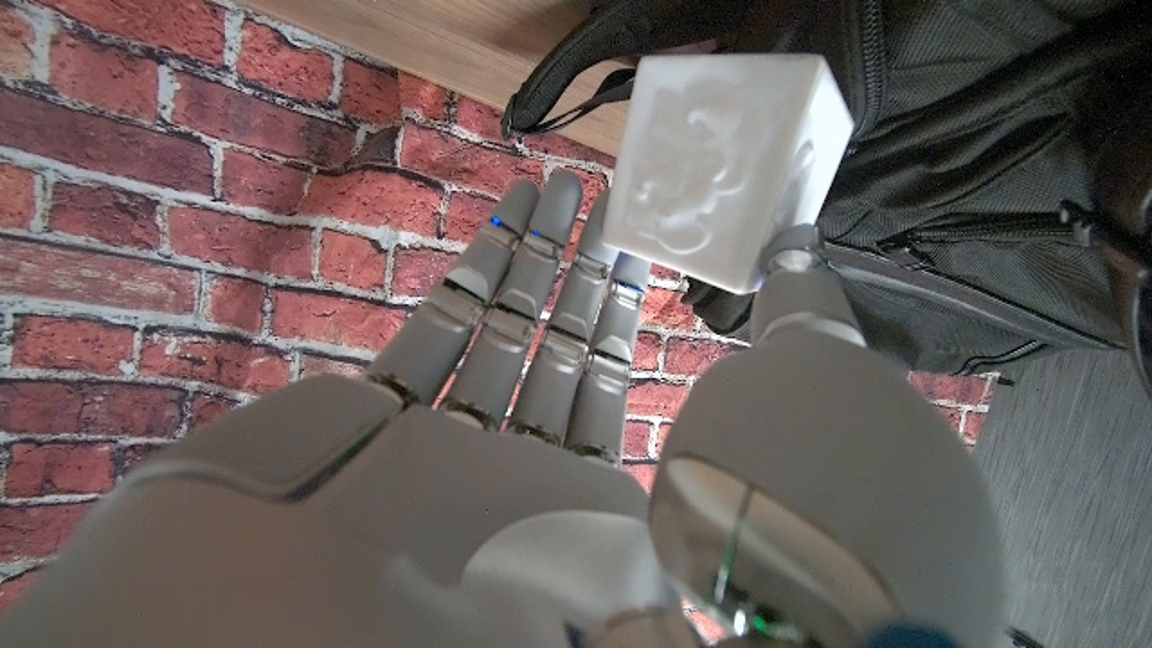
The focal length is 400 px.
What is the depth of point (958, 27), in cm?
10.9
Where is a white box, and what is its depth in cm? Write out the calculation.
Location: (731, 153)
Endpoints: (622, 141), (828, 186)
Span in pixels = sqrt((828 - 622)**2 + (186 - 141)**2) = 211 px
Physical span ~ 5.6 cm
Depth = focal length * physical span / span in pixels = 400 * 5.6 / 211 = 10.6 cm
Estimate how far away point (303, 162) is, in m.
0.50
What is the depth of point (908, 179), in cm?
15.9
